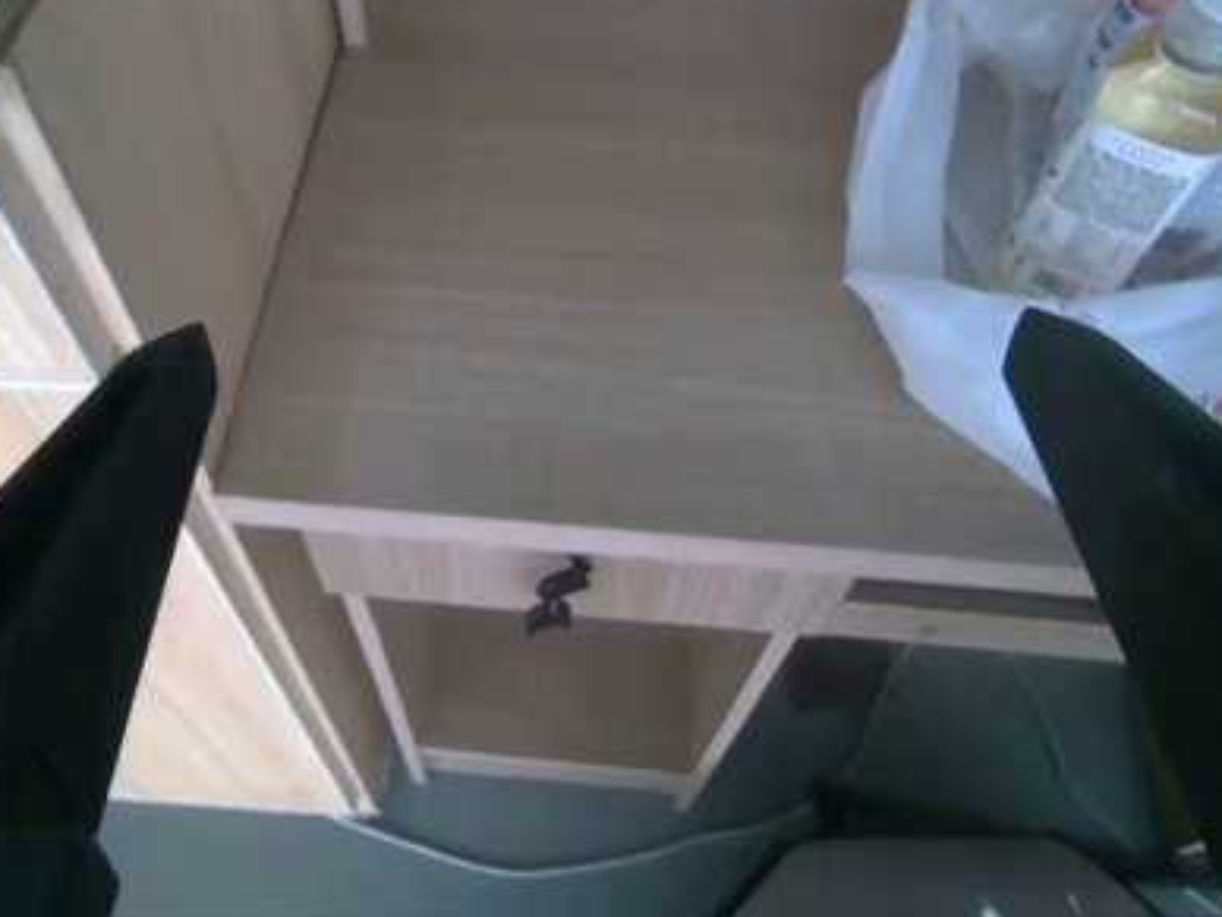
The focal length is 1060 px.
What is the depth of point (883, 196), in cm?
52.7
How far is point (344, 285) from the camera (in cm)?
56.6
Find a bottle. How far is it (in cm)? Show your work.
Position in the image: (1173, 108)
Edges: (1094, 105), (1197, 183)
Span in the image = √((1197 - 1094)² + (183 - 105)²) = 129 px
Actual span ≈ 5.7 cm
Distance = focal length × actual span / span in the image = 1060 × 5.7 / 129 = 46.8 cm
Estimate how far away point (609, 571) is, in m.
0.559
